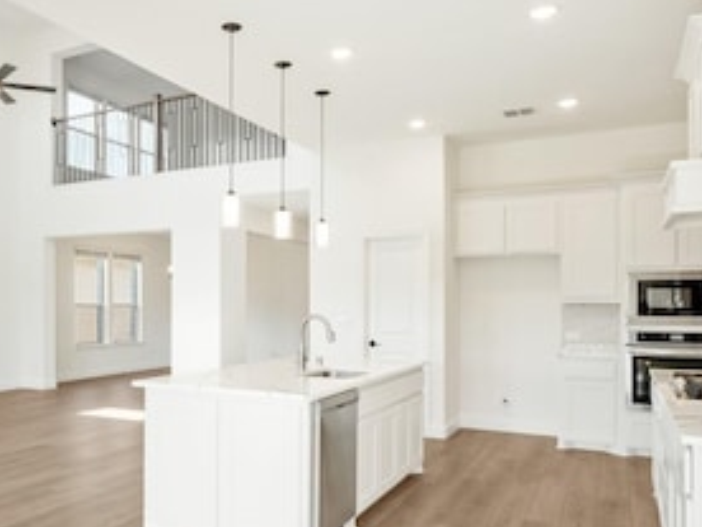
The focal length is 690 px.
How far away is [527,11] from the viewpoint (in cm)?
438

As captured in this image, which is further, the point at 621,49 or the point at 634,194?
the point at 634,194

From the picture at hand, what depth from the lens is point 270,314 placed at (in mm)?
12970

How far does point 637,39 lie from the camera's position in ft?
16.2

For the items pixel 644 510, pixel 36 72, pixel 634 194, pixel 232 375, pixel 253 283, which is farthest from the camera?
pixel 253 283

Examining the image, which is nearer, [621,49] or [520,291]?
[621,49]

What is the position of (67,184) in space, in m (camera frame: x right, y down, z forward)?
(-4.31, -1.19, 9.90)

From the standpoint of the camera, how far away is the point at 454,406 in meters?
7.46

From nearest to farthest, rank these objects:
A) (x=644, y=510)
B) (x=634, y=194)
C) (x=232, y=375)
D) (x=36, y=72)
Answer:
(x=232, y=375) < (x=644, y=510) < (x=634, y=194) < (x=36, y=72)

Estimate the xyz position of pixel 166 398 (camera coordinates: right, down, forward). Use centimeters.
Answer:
(-109, 79, 387)

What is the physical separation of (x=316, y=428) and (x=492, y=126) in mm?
4137

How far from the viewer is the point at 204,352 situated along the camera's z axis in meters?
9.54

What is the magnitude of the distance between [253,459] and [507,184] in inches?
190

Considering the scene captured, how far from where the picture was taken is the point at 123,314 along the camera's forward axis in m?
12.3

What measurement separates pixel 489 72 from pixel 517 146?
238cm

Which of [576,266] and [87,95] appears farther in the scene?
[87,95]

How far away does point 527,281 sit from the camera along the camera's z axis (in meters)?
7.64

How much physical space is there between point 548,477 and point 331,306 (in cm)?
281

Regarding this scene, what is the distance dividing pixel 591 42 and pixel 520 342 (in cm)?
356

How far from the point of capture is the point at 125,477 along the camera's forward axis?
5065 mm

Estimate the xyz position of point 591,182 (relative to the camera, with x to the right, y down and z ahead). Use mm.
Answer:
(2150, -737, 7087)

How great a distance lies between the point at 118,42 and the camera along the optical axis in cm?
447

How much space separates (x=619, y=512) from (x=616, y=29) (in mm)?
3105
